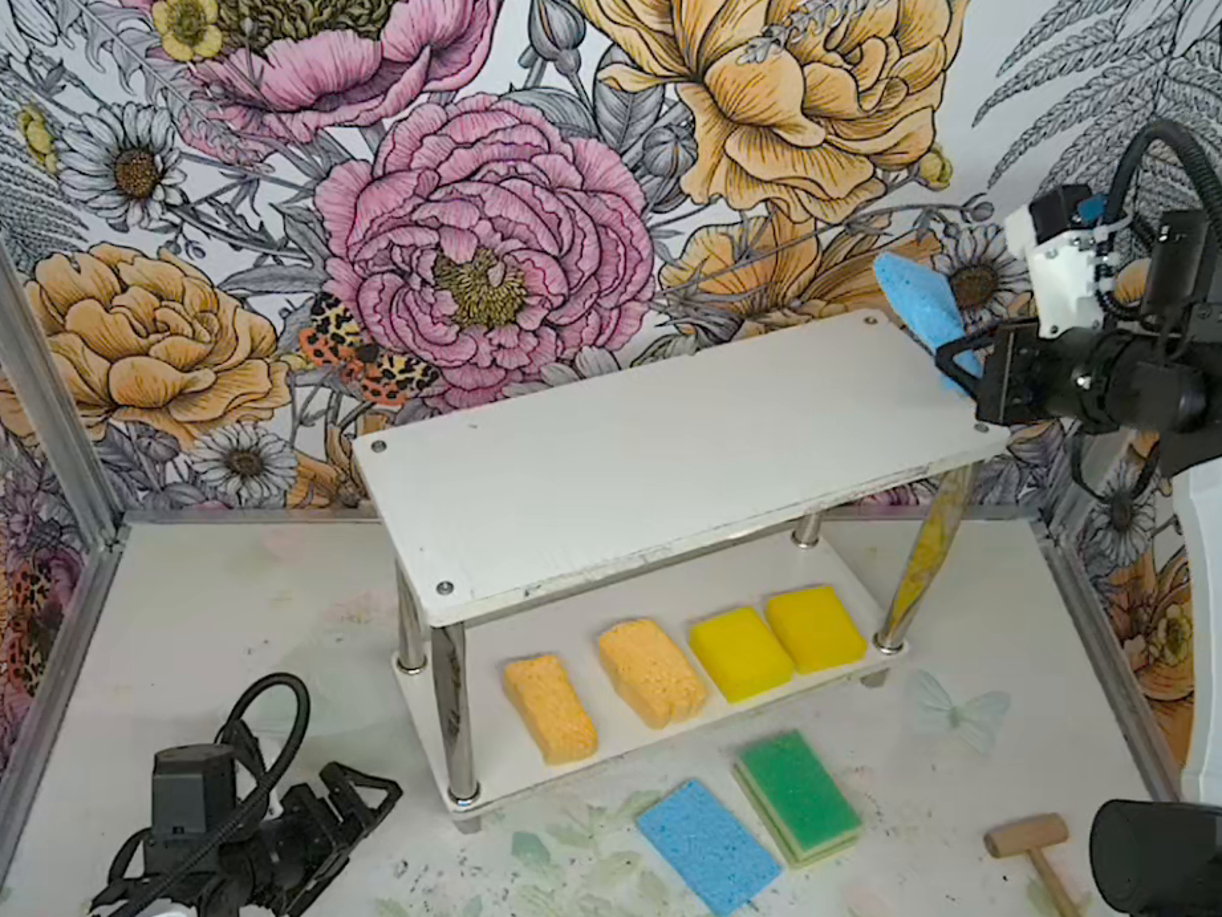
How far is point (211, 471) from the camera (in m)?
1.243
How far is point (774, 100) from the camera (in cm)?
91.6
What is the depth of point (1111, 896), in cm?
57.6
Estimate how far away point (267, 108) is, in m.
0.916
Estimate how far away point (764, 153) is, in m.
0.951
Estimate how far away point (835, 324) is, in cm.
92.7
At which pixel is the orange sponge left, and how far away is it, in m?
(540, 686), 0.965 m
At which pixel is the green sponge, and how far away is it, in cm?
(806, 808), 94.1 cm
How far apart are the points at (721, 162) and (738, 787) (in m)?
0.603
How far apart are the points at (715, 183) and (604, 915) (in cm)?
70.1
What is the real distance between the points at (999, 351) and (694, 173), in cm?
42.4
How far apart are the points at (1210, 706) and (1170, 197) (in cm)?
69.6
